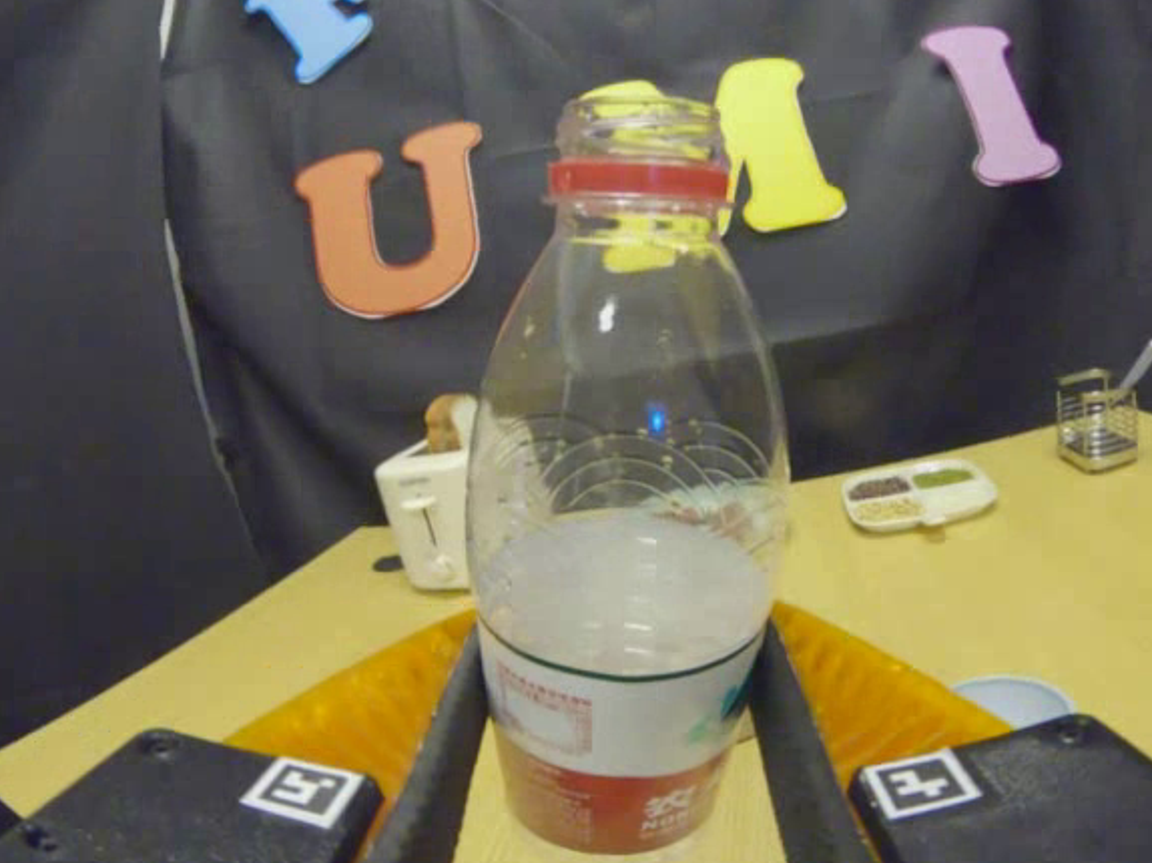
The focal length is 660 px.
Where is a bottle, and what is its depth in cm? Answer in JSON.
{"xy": [633, 428], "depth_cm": 10.1}
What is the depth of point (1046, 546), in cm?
40.3
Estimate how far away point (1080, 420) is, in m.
0.570
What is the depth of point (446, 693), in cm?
10.7
